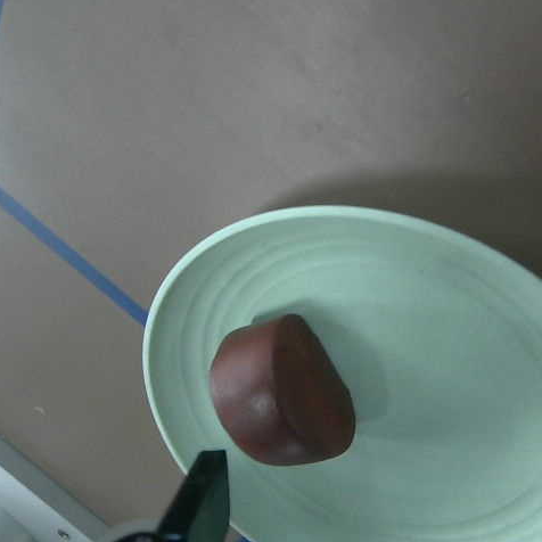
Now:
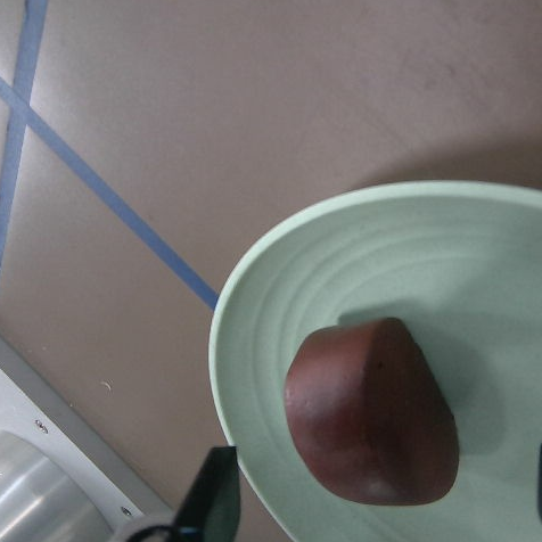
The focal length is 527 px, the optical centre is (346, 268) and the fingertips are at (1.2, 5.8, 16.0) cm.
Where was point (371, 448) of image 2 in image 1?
[283, 418]
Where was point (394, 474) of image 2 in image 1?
[303, 433]
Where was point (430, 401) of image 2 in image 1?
[328, 376]
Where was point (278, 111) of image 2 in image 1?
[191, 157]
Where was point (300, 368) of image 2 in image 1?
[221, 359]
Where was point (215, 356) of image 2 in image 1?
[149, 363]
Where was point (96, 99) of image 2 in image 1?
[31, 150]
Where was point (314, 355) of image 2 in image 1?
[232, 348]
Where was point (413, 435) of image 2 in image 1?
[315, 402]
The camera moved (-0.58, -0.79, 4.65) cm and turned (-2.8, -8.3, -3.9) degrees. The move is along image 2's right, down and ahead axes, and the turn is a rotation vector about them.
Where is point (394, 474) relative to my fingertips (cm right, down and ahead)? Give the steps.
Match in image 1: (303, 433)
Lens distortion: small
Corrected for the turn = (303, 433) rotated by (2.8, 8.3, 3.9) degrees = (369, 404)
Disparity in y = 404 - 474 = -70 px
Pixels from centre = 404 - 268 = 136 px
Depth = (focal length * move down - pixels from centre * move ahead) / disparity = (527 * (-0.79) - 136 * 4.65) / (-70) = (-416.33 - 632.4) / (-70) = -1048.73 / (-70) = 15.0 cm
Right of the camera = (x - centre x) * depth / focal length = (394 - 346) * 15.0 / 527 = 1.4 cm
Down from the camera = (y - centre y) * depth / focal length = (474 - 268) * 15.0 / 527 = 5.9 cm
From the fingertips = (right, down, depth) - fingertips = (1.4, 5.9, 15.0) - (1.2, 5.8, 16.0) = (0.2, 0.1, -1.0) cm
If I closed now, would that point be between the fingertips? yes
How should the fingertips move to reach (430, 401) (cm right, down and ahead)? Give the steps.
Match in image 1: (328, 376)
Lens distortion: small
Corrected for the turn = (328, 376) rotated by (2.8, 8.3, 3.9) degrees = (398, 351)
Disparity in y = 351 - 401 = -50 px
Pixels from centre = 351 - 268 = 83 px
Depth = (focal length * move down - pixels from centre * move ahead) / disparity = (527 * (-0.79) - 83 * 4.65) / (-50) = (-416.33 - 385.95) / (-50) = -802.28 / (-50) = 16.0 cm
Right of the camera = (x - centre x) * depth / focal length = (430 - 346) * 16.0 / 527 = 2.6 cm
Down from the camera = (y - centre y) * depth / focal length = (401 - 268) * 16.0 / 527 = 4.0 cm
From the fingertips = (right, down, depth) - fingertips = (2.6, 4.0, 16.0) - (1.2, 5.8, 16.0) = (1.4, -1.8, 0.0) cm
If I closed now, would that point be between the fingertips? no
